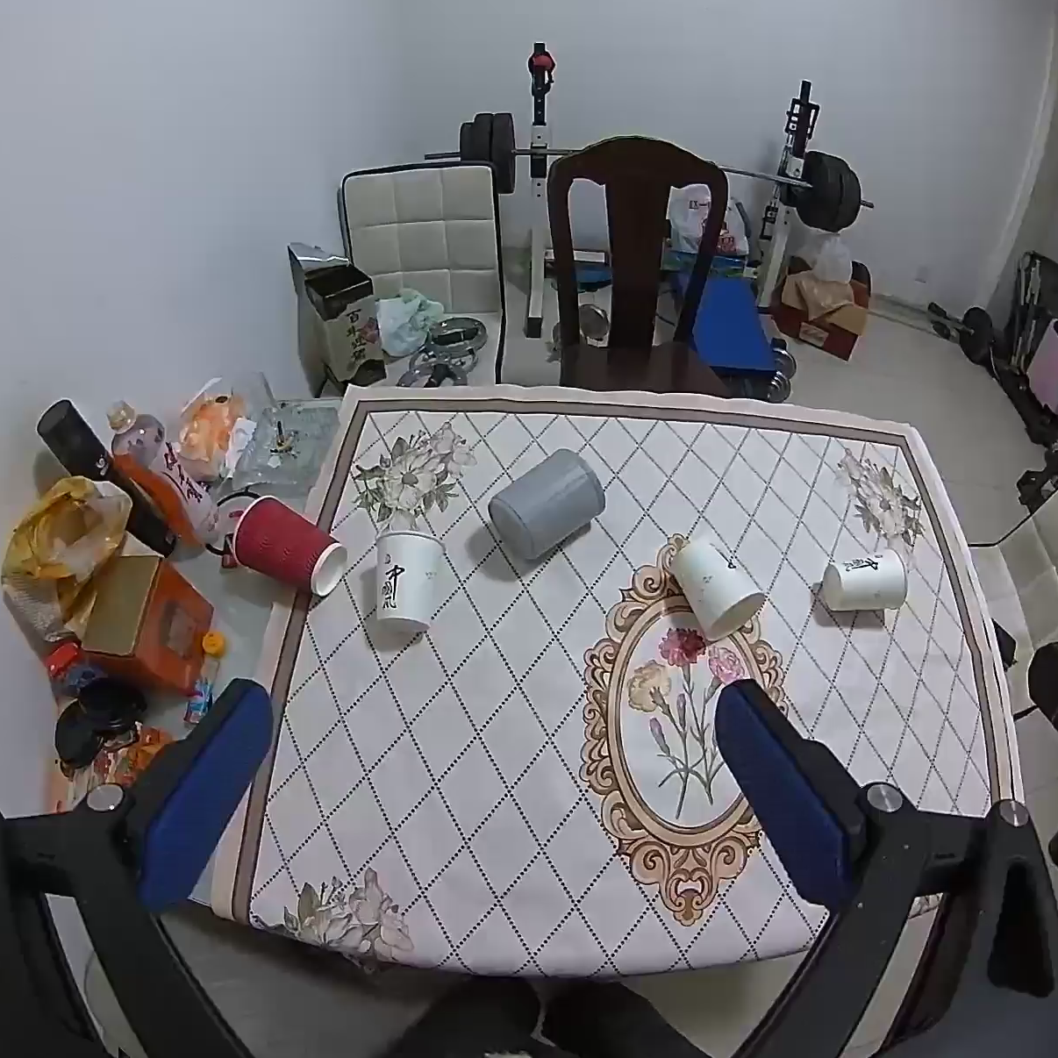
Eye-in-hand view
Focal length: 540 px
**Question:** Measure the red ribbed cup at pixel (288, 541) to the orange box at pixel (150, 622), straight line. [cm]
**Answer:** I get 17.0 cm.

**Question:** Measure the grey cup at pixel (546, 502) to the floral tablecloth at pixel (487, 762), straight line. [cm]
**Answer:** I get 25.9 cm.

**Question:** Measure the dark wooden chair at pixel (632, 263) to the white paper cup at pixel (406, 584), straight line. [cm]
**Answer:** I get 99.5 cm.

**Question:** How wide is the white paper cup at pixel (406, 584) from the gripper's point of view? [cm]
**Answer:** 5.8 cm wide.

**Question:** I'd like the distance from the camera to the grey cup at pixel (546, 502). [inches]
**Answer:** 21.0 in or so.

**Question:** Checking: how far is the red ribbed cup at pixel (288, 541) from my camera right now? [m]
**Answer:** I'd say 0.531 m.

